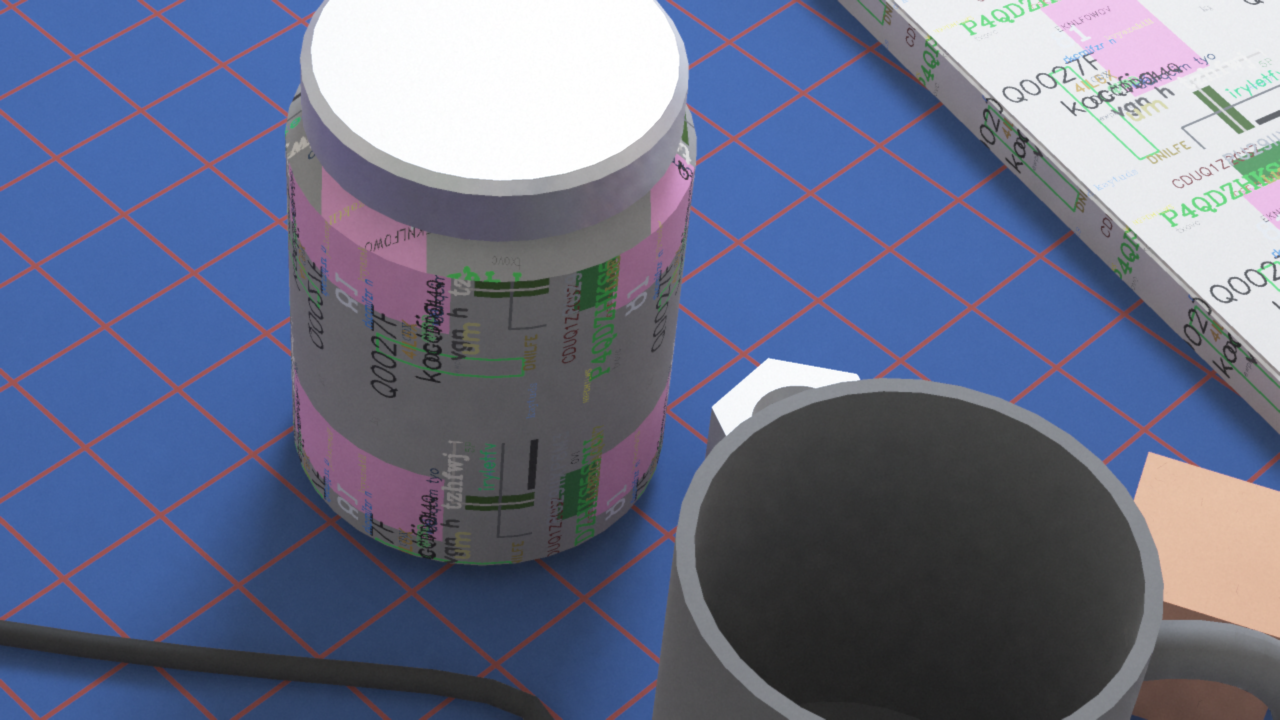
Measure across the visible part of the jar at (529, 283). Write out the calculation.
Real size ≈ 7.3 cm
Edge pixels: (289, 283), (681, 283)
Size in the image = 681 − 289 = 392 px
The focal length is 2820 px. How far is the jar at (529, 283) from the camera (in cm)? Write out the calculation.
Depth = focal length × real size / size in the image = 2820 × 7.3 / 392 = 52.5 cm
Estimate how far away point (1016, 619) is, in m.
0.502
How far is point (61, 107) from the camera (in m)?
0.641
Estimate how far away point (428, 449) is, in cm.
52.9
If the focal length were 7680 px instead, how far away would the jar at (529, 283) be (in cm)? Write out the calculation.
Depth = focal length × real size / size in the image = 7680 × 7.3 / 392 = 143.0 cm
